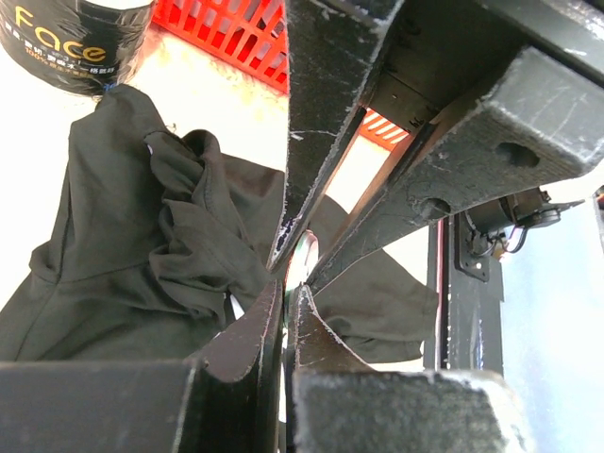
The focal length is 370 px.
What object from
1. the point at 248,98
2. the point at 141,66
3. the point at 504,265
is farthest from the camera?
the point at 504,265

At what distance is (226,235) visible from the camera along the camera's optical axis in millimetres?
251

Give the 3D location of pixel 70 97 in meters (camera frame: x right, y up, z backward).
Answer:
(-0.195, 0.108, -0.298)

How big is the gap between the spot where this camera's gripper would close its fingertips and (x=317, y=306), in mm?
227

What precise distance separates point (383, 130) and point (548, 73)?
0.440 m

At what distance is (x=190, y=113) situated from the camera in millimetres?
360

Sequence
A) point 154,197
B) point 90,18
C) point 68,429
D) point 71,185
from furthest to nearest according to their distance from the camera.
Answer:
point 154,197 > point 71,185 > point 90,18 > point 68,429

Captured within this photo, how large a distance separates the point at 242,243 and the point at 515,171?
204 mm

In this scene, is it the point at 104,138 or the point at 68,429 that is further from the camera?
the point at 104,138

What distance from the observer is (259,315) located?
105 millimetres

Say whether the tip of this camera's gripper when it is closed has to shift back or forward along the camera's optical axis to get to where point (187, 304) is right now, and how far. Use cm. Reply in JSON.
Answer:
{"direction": "forward", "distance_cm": 10.5}

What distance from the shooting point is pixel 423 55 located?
84 millimetres

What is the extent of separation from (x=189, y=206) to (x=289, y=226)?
0.144 m

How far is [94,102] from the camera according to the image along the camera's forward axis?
309 millimetres

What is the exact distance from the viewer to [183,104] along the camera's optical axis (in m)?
0.359

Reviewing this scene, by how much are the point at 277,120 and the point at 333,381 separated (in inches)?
16.39

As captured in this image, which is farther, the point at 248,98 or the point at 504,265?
the point at 504,265

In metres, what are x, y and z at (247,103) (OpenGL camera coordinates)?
(-0.067, 0.140, -0.405)

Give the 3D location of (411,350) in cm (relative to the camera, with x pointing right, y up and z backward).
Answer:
(11.7, -13.7, -41.4)

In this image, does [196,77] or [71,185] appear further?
[196,77]

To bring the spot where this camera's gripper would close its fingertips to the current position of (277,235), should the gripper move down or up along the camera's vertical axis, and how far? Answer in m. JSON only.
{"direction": "up", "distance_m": 0.022}

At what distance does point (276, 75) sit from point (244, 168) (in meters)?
0.121

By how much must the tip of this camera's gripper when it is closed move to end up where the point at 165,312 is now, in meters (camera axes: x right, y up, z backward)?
(-0.102, -0.040, -0.134)

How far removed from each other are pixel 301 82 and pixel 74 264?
231 mm

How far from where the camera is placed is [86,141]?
27.2 centimetres

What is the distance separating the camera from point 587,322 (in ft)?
2.334

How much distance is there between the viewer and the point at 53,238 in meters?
0.254
